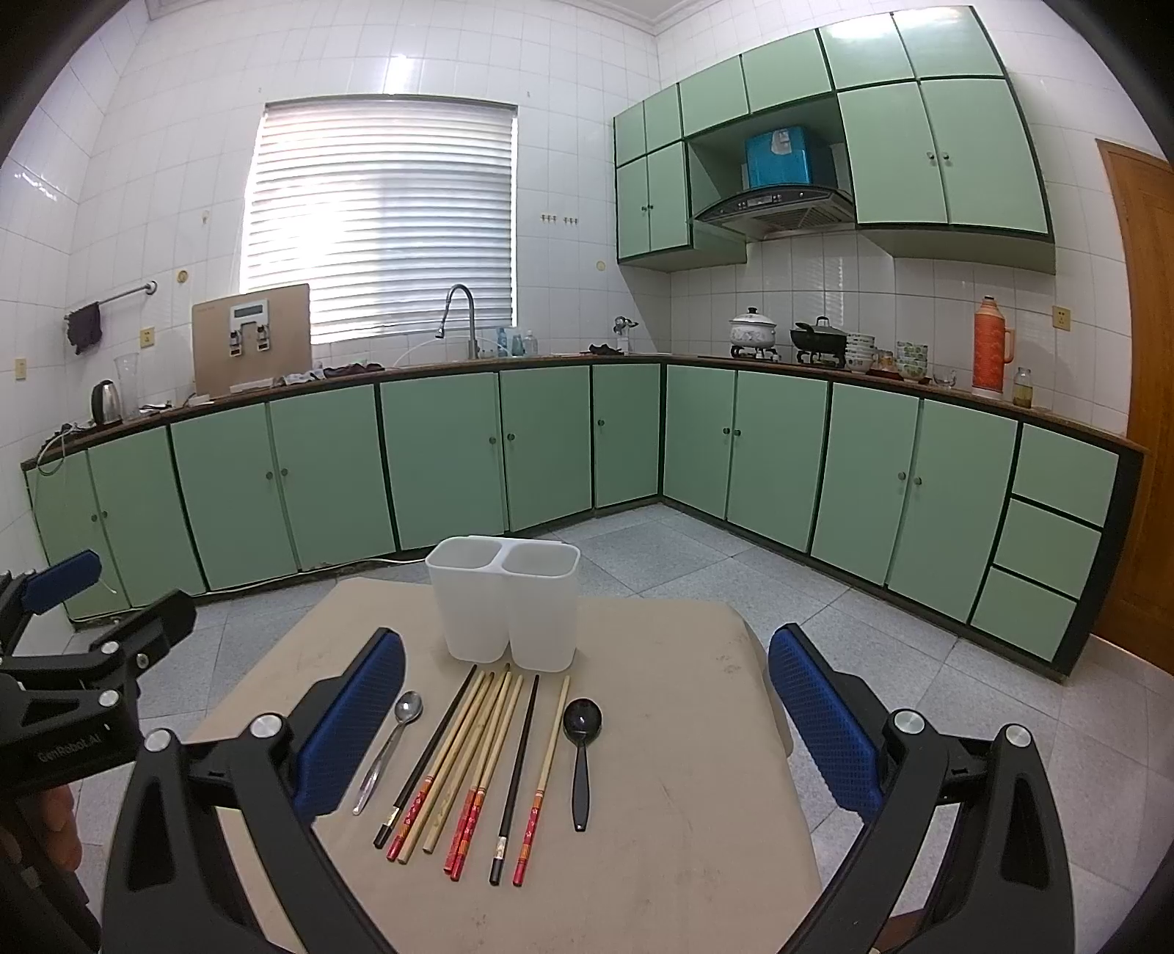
Judging by the image, how wide do you think the white two-compartment holder is? Use a full sentence. In reality, the white two-compartment holder is 140mm wide.
Give an estimate of the distance between the black spoon at (580, 717) and the white two-compartment holder at (499, 591). Use a full sentence. The direct distance between the black spoon at (580, 717) and the white two-compartment holder at (499, 591) works out to 139mm.
Estimate how far from the lens the black spoon at (580, 717) is. Use a full sentence. Relative to the camera, the black spoon at (580, 717) sits at a depth of 367mm.
